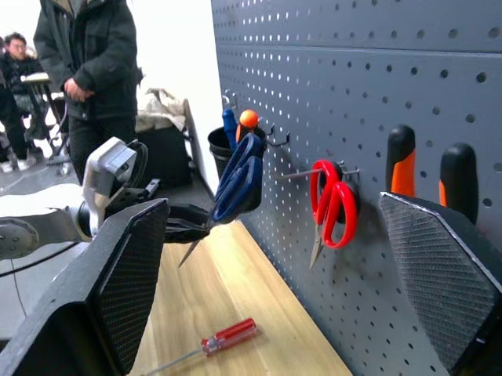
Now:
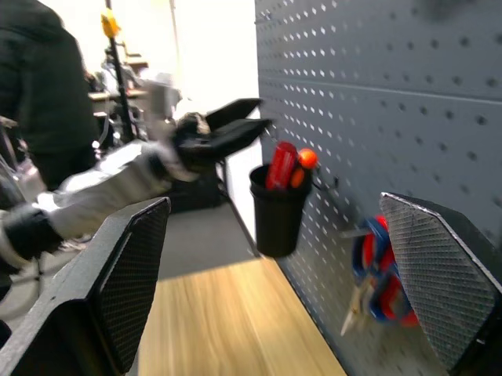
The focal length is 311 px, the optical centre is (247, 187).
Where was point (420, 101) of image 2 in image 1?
[364, 57]
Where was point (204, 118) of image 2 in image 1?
moved
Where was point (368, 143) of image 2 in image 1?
[320, 103]
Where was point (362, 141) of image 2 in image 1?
[315, 101]
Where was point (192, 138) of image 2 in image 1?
moved
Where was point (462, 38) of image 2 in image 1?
out of view
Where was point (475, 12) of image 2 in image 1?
out of view
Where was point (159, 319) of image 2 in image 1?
hidden
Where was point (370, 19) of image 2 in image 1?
out of view
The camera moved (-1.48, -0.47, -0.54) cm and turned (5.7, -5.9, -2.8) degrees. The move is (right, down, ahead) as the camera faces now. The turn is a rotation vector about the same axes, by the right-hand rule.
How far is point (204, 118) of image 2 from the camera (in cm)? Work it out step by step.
Match in image 1: it moved, so can't triangulate
Depth by eye ≈ 36.0 cm
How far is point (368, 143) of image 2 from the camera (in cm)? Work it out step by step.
Match in image 1: (320, 103)
Lens distortion: small
Corrected for the turn = (320, 103) rotated by (-5.7, 5.9, 2.8) degrees = (356, 138)
Parallax in x = 356 − 368 = -12 px
Pixels from centre = 356 − 247 = 109 px
Depth = (focal length × move right − pixels from centre × move ahead) ÷ parallax = (311 × (-1.48) − 109 × (-0.54)) ÷ (-12) = (-460.28 − (-58.86)) ÷ (-12) = -401.42 ÷ (-12) = 33.5 cm
